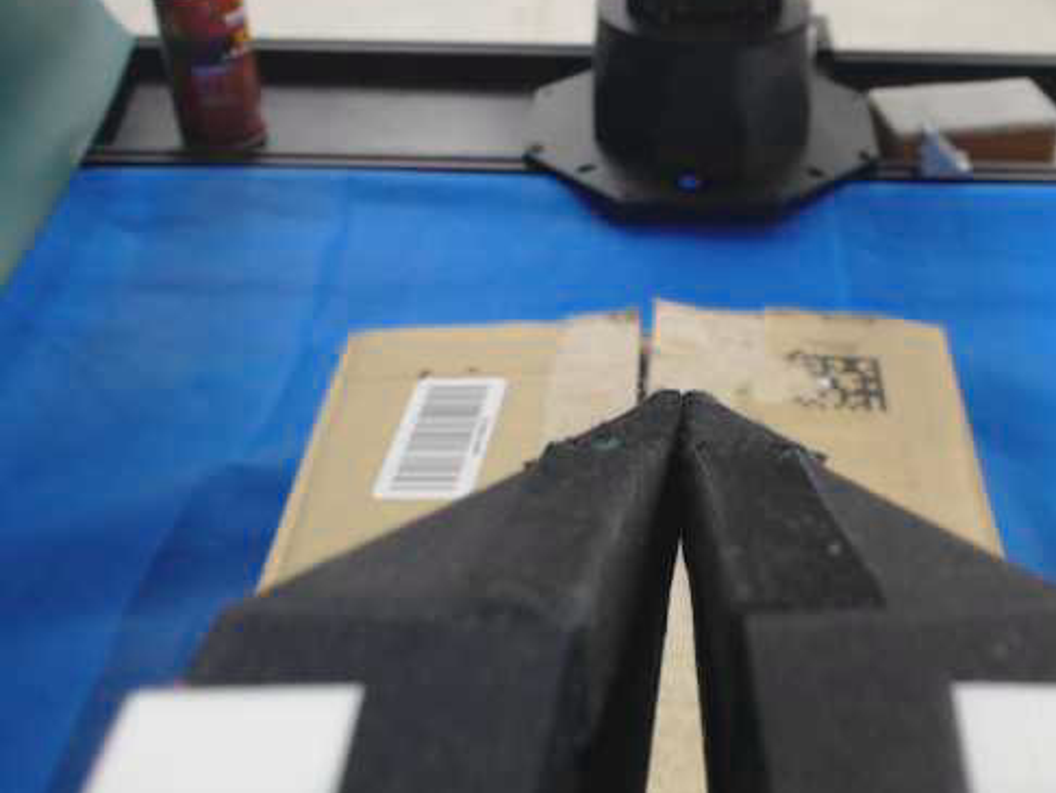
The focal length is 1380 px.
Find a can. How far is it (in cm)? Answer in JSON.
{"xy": [209, 51], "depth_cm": 82.0}
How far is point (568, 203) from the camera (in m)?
0.773
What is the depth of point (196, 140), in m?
0.848
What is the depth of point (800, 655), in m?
0.071
